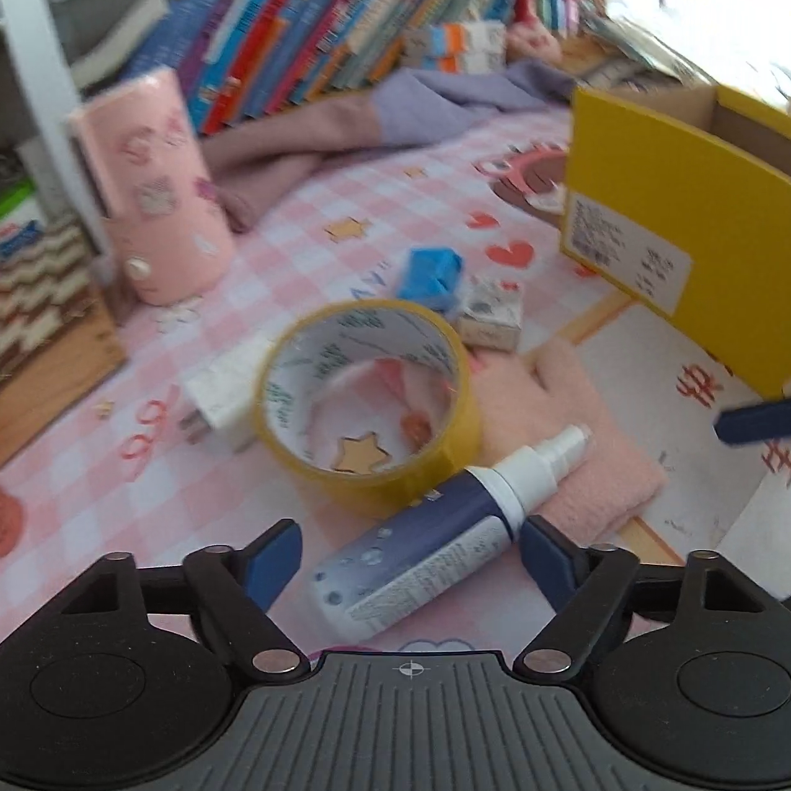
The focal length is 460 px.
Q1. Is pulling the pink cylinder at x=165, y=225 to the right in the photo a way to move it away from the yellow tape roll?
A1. No

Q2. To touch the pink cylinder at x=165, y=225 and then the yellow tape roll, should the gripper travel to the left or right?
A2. Right

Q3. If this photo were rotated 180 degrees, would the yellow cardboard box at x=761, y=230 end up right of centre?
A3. No

